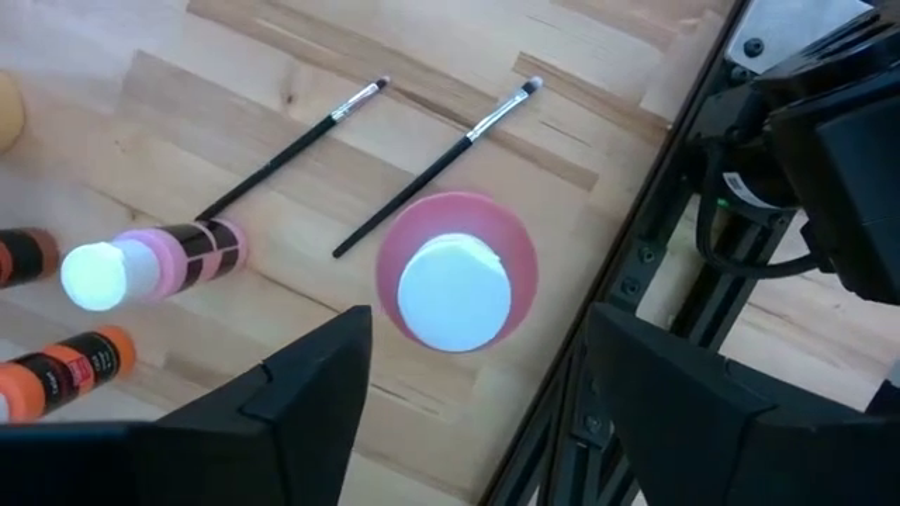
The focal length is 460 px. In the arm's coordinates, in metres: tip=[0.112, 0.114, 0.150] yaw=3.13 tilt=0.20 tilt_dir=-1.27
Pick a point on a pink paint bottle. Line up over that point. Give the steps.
Pink paint bottle: at (453, 287)
Going straight down, the gripper lands at: (491, 326)
Error right in the picture ≈ -0.009 m
Error up in the picture ≈ 0.010 m
Picture right, in the arm's axes = (cos(yaw), sin(yaw)) = (cos(3.13), sin(3.13)) = (-1.000, 0.012)
Picture up, in the arm's axes = (-sin(yaw), cos(yaw)) = (-0.012, -1.000)
Move = error right · picture right + error up · picture up = -0.009 · (-1.000, 0.012) + 0.010 · (-0.012, -1.000) = (0.009, -0.010) m
Goal = tip + move = (0.112, 0.114) + (0.009, -0.010) = (0.121, 0.104) m
Length of the move = √(0.009² + (-0.010)²) = 0.013 m
Lined up before moving (within 0.02 m)? 0.013 < 0.02, so yes
